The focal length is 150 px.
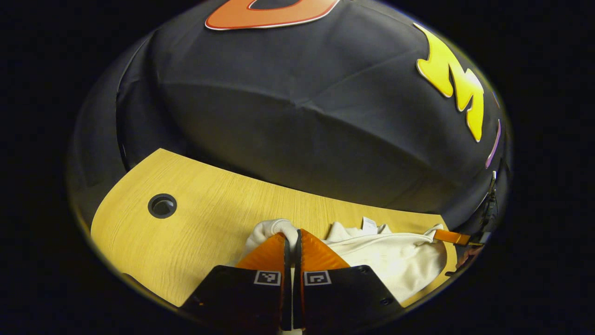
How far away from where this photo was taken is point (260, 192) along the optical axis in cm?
26.6

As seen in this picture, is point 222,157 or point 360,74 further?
point 222,157

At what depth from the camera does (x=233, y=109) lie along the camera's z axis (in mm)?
220

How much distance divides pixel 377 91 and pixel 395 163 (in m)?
0.174

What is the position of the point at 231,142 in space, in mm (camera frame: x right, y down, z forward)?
(-123, -60, 261)

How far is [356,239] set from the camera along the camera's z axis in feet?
0.697

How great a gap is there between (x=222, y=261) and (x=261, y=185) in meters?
0.176

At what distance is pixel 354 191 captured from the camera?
0.325m

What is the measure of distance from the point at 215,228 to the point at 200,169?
0.477 ft

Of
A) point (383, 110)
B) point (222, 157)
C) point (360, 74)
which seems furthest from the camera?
point (222, 157)

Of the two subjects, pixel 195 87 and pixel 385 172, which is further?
pixel 385 172

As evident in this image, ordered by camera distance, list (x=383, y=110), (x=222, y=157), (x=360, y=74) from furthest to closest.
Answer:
(x=222, y=157), (x=383, y=110), (x=360, y=74)

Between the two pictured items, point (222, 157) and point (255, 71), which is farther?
point (222, 157)

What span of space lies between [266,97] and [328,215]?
26.6cm

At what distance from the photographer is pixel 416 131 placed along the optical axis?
223 mm

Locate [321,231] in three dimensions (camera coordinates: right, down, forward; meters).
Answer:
(0.044, 0.121, 0.237)

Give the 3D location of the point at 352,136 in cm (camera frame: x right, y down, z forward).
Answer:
(10.0, -6.8, 24.5)

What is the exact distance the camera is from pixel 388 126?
226mm

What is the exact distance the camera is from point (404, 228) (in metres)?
0.301

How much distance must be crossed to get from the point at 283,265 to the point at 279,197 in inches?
7.72

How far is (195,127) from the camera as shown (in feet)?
0.785

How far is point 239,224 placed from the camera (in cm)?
19.4

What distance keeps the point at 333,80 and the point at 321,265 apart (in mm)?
258
